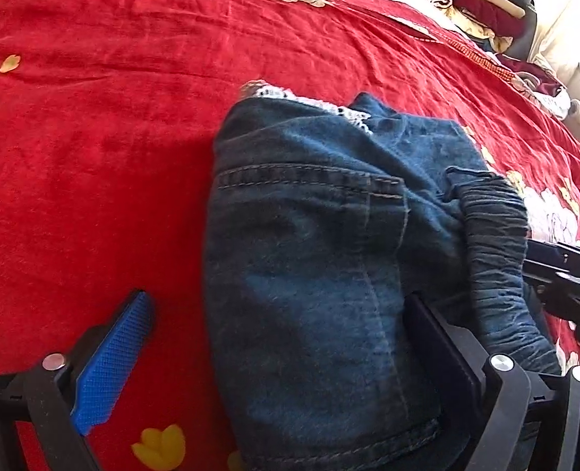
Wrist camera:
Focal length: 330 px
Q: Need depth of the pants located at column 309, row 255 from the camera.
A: Roughly 10.0 centimetres
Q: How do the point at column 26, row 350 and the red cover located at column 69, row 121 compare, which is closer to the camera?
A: The point at column 26, row 350
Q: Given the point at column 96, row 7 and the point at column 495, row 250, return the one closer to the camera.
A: The point at column 495, row 250
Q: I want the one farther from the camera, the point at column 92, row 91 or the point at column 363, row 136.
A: The point at column 92, row 91
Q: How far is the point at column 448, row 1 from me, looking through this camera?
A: Roughly 118.3 centimetres
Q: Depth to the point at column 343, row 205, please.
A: Roughly 10.4 centimetres
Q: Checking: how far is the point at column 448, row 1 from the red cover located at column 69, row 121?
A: Roughly 177.6 centimetres
